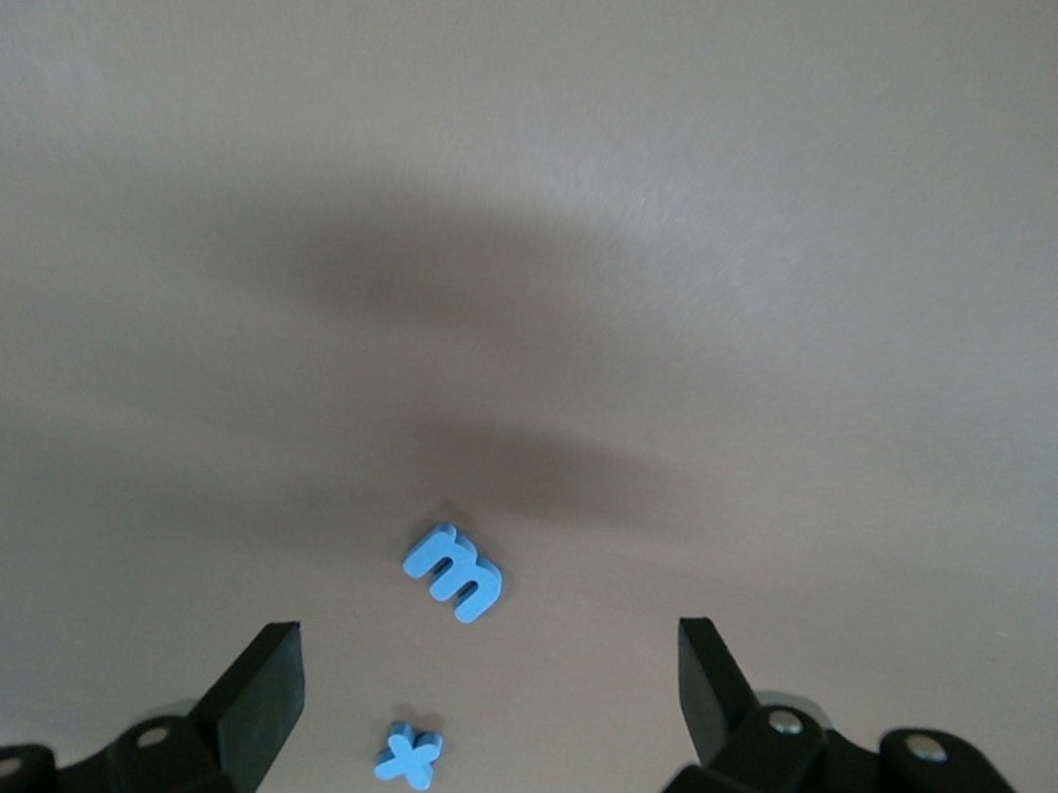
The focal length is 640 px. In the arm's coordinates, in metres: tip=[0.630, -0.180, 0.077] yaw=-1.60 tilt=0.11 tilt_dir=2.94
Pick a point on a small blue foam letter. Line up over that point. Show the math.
Small blue foam letter: at (447, 552)
Going straight down, the gripper lands at: (506, 507)
Offset right in the picture ≈ -0.023 m
Offset up in the picture ≈ -0.016 m
Picture right, in the arm's axes = (cos(yaw), sin(yaw)) = (cos(-1.60), sin(-1.60)) = (-0.029, -1.000)
Picture up, in the arm's axes = (-sin(yaw), cos(yaw)) = (1.000, -0.029)
Move = offset right × picture right + offset up × picture up = -0.023 × (-0.029, -1.000) + (-0.016) × (1.000, -0.029) = (-0.015, 0.023) m
Goal = tip + move = (0.630, -0.180) + (-0.015, 0.023) = (0.615, -0.157) m
Length of the move = √((-0.015)² + 0.023²) = 0.027 m
Lined up before the move (within 0.02 m)? 0.027 ≥ 0.02, so no
